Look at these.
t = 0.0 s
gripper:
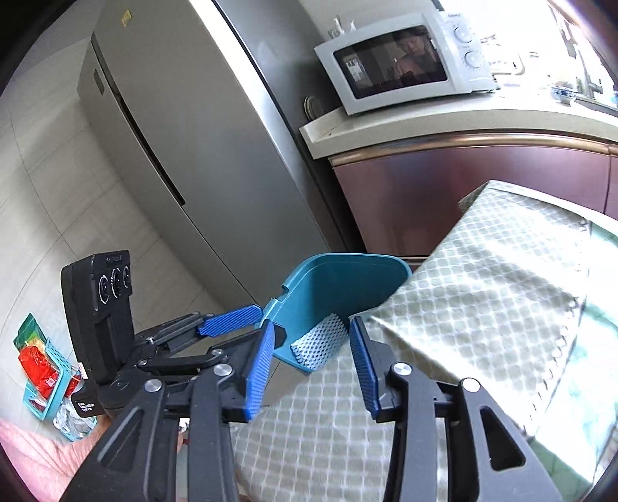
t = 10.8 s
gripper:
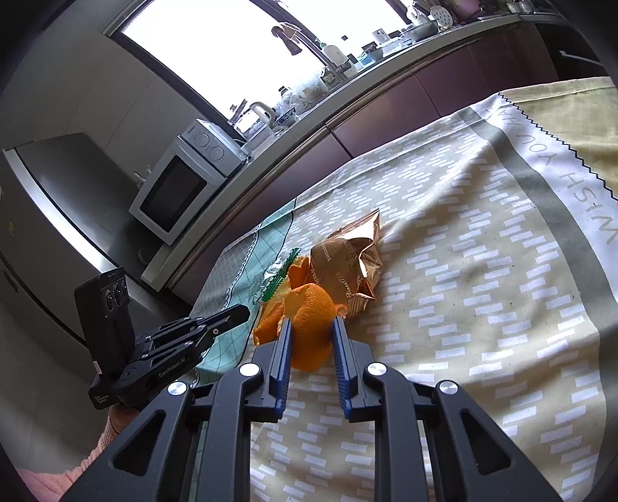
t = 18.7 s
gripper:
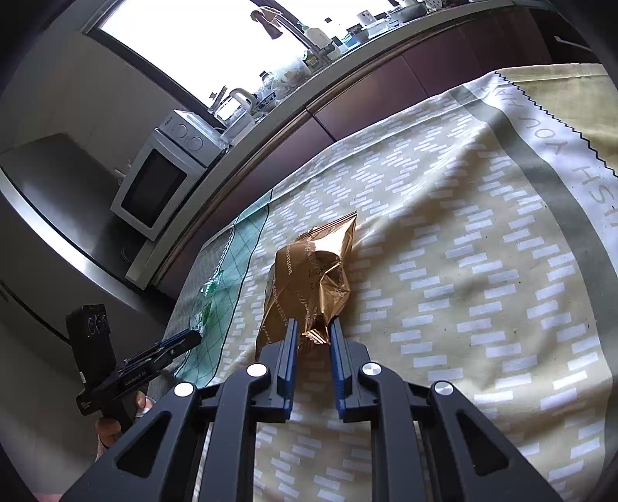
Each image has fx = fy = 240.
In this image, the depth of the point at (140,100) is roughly 68.9 centimeters.
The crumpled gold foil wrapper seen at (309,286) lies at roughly 13.9 centimeters from the camera.
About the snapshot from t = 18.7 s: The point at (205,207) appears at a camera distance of 58.4 centimeters.
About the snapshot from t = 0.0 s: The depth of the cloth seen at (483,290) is 16.1 centimeters.
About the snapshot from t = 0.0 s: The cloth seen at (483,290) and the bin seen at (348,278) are 24.3 centimeters apart.
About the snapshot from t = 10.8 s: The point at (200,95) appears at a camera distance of 90.3 centimeters.
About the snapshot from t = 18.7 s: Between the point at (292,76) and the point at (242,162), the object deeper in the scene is the point at (292,76).
